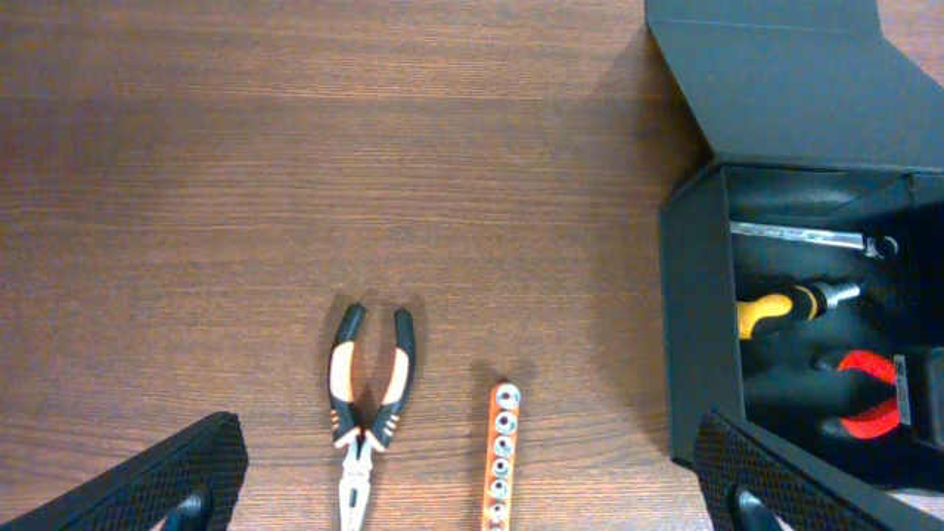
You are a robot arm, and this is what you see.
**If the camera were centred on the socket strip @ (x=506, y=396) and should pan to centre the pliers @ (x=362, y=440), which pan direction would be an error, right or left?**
right

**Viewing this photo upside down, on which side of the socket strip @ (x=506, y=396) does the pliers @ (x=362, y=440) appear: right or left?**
right

